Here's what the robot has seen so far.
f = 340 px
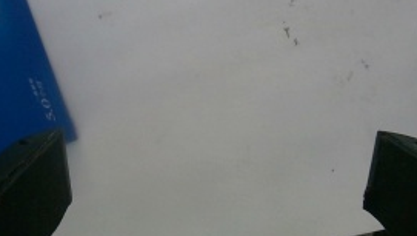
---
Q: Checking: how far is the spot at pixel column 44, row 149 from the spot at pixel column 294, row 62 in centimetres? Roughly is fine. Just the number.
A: 21
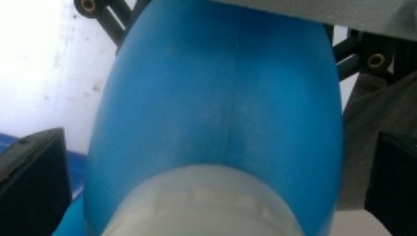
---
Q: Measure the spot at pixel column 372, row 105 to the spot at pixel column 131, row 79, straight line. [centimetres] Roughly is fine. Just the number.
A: 46
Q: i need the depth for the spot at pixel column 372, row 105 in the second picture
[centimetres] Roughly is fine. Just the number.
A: 47
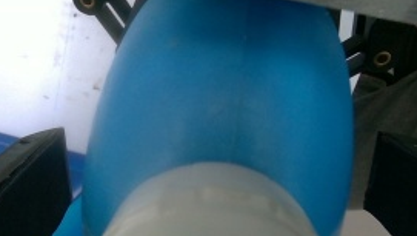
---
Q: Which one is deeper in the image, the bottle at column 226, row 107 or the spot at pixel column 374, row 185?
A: spot at pixel column 374, row 185
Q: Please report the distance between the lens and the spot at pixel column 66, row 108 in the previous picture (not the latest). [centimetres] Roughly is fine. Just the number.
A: 36
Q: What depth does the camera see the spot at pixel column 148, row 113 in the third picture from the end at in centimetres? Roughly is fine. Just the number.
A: 26
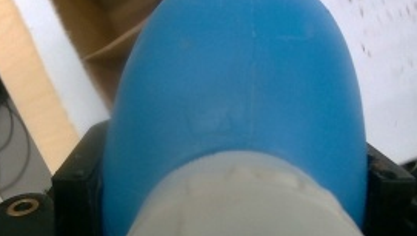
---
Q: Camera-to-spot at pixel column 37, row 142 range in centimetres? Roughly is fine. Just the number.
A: 52
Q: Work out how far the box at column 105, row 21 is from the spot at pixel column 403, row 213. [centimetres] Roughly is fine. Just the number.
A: 42
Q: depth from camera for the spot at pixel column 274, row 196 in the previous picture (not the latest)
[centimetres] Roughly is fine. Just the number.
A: 6
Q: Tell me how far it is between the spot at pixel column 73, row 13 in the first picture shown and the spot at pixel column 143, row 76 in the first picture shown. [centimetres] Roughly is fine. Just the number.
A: 8
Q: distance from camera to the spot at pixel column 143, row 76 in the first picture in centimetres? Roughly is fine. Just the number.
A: 26
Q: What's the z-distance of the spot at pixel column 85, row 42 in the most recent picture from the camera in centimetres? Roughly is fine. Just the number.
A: 33
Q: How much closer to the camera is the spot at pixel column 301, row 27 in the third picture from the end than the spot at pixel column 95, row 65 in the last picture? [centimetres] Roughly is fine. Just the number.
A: 24
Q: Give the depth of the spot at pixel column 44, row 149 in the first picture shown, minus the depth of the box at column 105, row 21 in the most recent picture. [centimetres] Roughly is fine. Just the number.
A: -35
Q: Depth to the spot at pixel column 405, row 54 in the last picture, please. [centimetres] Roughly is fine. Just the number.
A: 44
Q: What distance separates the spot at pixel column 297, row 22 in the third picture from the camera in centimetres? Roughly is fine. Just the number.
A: 8
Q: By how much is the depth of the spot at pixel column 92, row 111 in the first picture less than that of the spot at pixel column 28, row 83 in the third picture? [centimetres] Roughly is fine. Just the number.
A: 8
